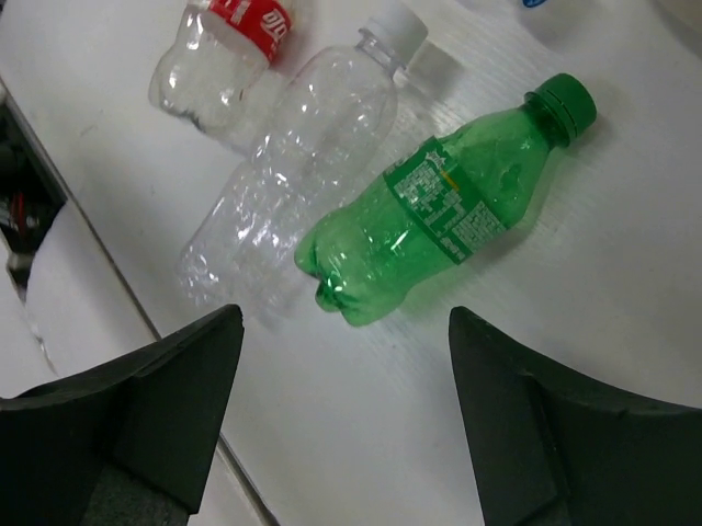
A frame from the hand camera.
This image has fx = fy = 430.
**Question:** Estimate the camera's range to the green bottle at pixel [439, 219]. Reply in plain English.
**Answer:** The green bottle at pixel [439, 219] appears at a camera distance of 192 mm.

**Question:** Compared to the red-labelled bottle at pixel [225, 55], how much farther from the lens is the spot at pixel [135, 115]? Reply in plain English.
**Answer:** The spot at pixel [135, 115] is farther from the camera than the red-labelled bottle at pixel [225, 55] by 116 mm.

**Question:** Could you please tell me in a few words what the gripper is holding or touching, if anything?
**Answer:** Nothing; the gripper is empty.

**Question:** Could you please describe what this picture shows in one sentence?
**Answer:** A dark two-fingered gripper is open above a white surface on which a green plastic bottle and two clear plastic bottles are lying.

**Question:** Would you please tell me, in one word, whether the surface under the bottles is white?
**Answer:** Yes

